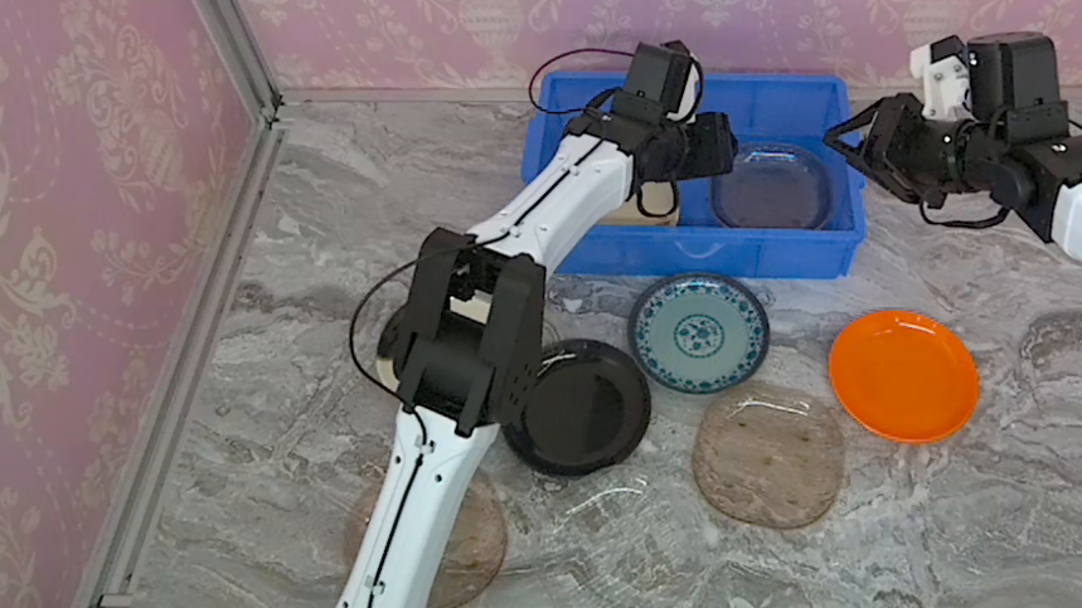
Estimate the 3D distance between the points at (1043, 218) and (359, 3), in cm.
86.0
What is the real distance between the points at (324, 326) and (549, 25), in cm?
45.3
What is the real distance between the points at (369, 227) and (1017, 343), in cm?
74.4
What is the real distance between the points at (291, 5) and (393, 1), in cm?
12.8
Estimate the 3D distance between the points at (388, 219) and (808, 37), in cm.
56.9
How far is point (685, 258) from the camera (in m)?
1.054
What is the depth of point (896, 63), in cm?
124.1
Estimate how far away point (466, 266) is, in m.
0.696
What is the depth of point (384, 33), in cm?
120.3
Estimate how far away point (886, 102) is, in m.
0.821
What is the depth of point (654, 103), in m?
0.880
